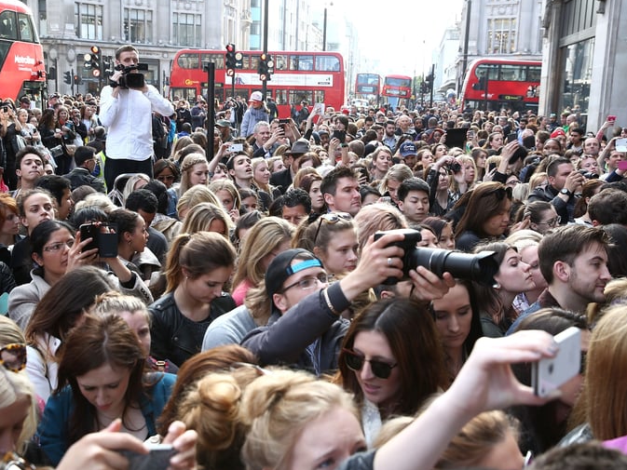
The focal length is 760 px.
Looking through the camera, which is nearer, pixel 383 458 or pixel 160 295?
pixel 383 458

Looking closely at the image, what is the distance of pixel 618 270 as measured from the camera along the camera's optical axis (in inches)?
185

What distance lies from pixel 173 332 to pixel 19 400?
174 cm

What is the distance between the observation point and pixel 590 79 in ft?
68.2

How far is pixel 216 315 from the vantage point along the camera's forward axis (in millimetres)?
4625

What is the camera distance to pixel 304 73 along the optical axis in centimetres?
3794

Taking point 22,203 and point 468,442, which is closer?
point 468,442

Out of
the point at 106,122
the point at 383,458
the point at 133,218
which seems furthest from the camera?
the point at 106,122

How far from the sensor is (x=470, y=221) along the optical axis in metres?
6.36

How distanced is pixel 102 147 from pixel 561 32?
18.3 meters

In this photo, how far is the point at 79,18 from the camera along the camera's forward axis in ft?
206

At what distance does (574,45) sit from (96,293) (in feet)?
74.1

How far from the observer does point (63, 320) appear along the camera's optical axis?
13.2 ft

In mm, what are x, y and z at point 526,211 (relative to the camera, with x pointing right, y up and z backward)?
(1881, 206, -6717)

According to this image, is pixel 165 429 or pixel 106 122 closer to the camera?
pixel 165 429

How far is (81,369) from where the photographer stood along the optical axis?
10.7ft

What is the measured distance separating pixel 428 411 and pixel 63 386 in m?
2.10

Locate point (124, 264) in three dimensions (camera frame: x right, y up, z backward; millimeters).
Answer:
(-1309, -206, -5200)

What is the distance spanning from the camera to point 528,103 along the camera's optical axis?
38455mm

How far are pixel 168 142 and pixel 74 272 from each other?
13729mm

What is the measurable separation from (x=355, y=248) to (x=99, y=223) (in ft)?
5.57

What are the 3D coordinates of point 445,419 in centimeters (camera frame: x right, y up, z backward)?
(30, -42, -174)

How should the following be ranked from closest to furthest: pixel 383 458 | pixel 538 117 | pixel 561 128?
1. pixel 383 458
2. pixel 561 128
3. pixel 538 117
